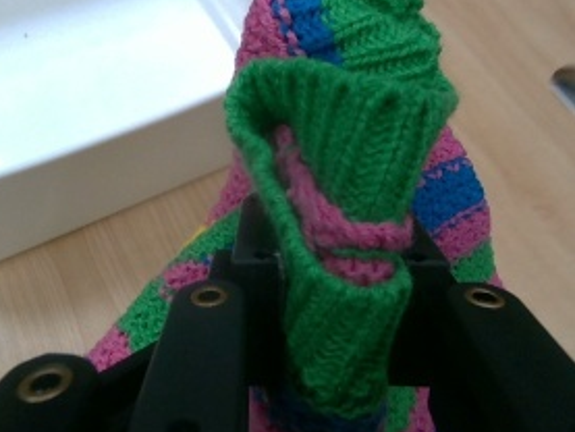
Q: Range to the surface at (461, 231) (cm)?
A: about 10.3 centimetres
Q: Quick one: depth of the surface at (326, 5) (cm)?
A: about 8.3 centimetres
Q: How far back from the lens is the surface at (399, 349) (cm)?
A: about 7.8 centimetres
Q: Say the depth of the surface at (439, 169). Give it in cm.
A: about 10.2 centimetres
Q: Which one is closer to the lens, the surface at (256, 133) or the surface at (449, 57), in this image?
A: the surface at (256, 133)
Q: 5.3 centimetres: is the surface at (372, 335) farther than that from the camera? (Y/N)
A: Y
